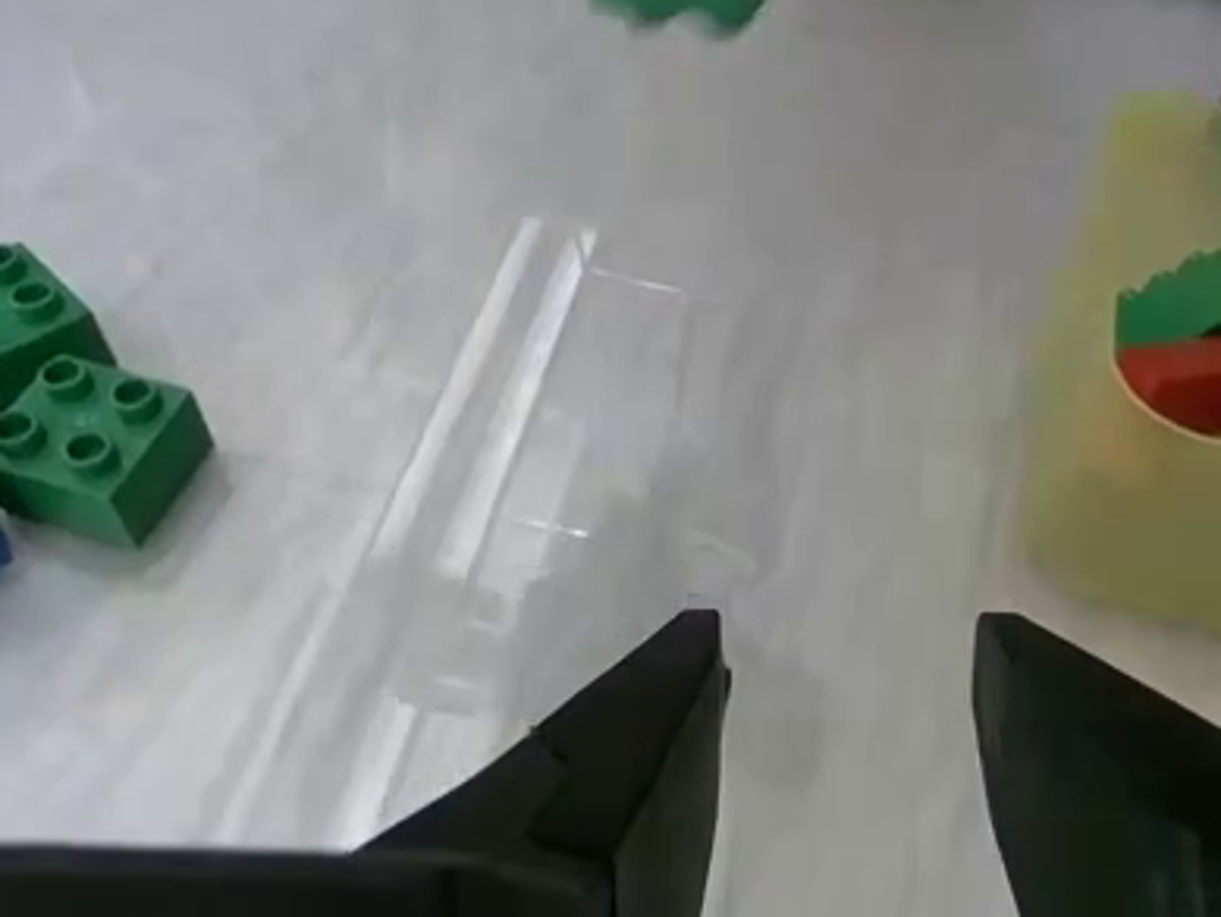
Which side edge of the image is the long red block near [1197, 381] not close to, right or left? Format: JSON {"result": "left"}
Using pixel coordinates with the origin at the top-left corner, does the long red block near [1197, 381] have a smaller x value than the square green studded brick near [86, 460]? Format: JSON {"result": "no"}
